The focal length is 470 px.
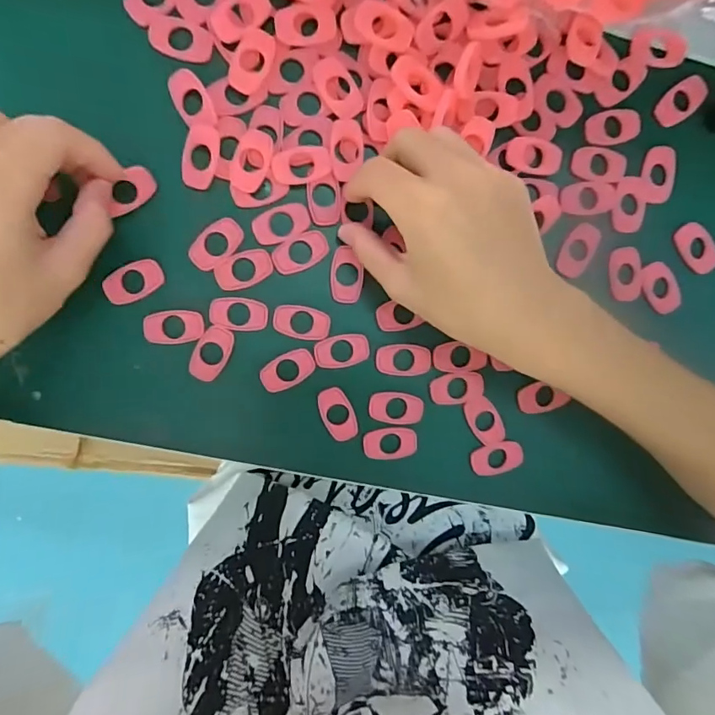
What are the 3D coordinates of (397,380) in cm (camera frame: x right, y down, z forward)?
(2.4, 1.4, 28.6)

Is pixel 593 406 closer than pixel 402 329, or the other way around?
pixel 593 406

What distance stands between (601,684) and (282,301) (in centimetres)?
27.8

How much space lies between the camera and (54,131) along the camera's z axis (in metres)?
0.20

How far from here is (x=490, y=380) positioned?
290mm

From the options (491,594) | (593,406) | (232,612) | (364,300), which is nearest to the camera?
(593,406)

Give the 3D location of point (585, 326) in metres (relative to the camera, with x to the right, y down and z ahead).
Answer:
(0.112, -0.015, 0.231)

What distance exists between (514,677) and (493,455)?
0.421 feet

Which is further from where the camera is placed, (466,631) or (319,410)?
(466,631)

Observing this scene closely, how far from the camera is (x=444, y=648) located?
1.016ft

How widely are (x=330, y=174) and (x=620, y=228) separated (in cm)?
17.9

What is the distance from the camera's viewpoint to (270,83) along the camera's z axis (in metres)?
0.26

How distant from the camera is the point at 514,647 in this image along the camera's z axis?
294 mm

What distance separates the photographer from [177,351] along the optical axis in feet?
0.89

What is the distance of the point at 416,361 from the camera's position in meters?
0.28

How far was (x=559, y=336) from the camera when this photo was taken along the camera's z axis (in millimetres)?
230

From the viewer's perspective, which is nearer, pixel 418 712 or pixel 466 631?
pixel 418 712

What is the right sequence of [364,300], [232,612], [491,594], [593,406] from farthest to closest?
[491,594]
[232,612]
[364,300]
[593,406]

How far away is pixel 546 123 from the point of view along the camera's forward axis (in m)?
0.27

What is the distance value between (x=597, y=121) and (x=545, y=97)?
35 millimetres

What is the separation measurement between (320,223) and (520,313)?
0.12 meters

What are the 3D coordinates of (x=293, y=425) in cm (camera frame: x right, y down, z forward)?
(-3.8, 4.1, 28.3)

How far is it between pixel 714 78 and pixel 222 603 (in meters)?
0.44
